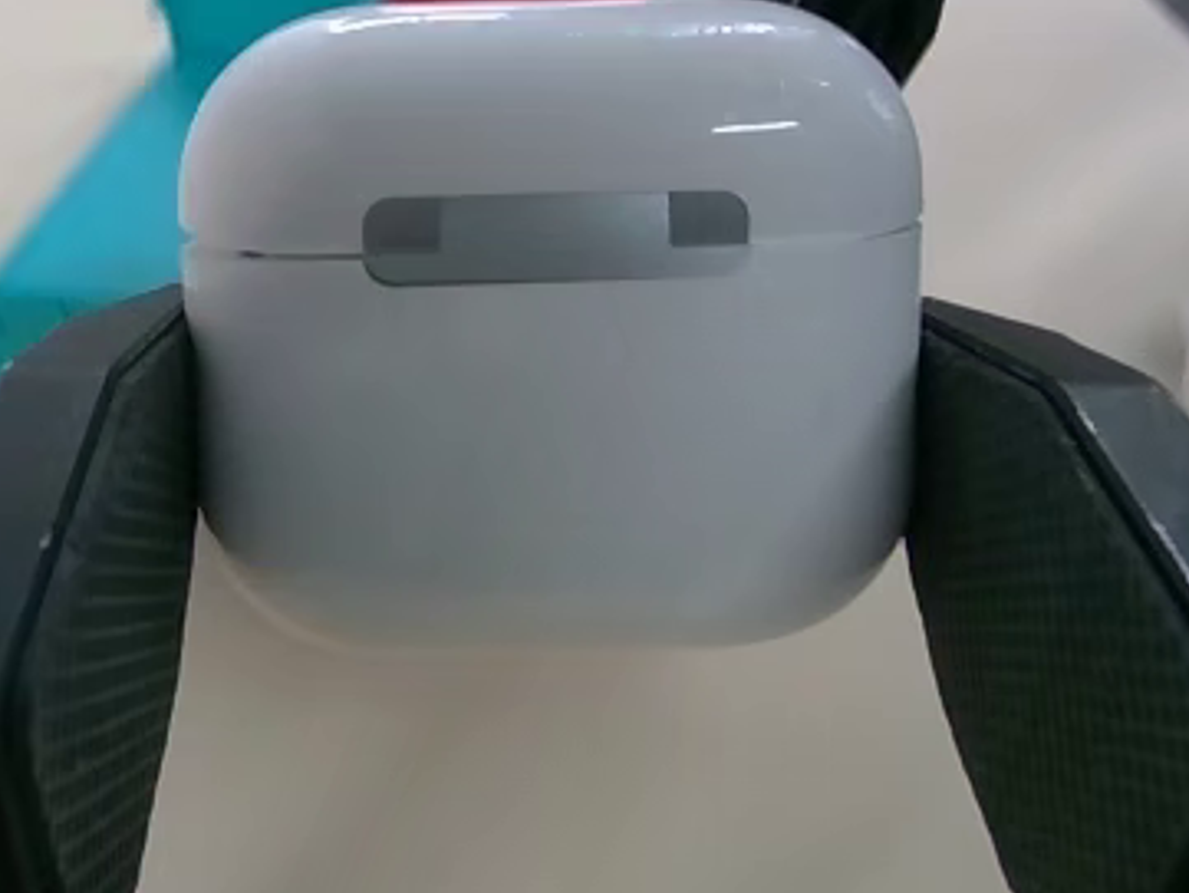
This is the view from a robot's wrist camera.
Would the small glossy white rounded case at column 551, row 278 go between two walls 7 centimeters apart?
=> Yes
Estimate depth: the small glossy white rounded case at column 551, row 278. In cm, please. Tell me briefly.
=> 8.7 centimeters from the camera.
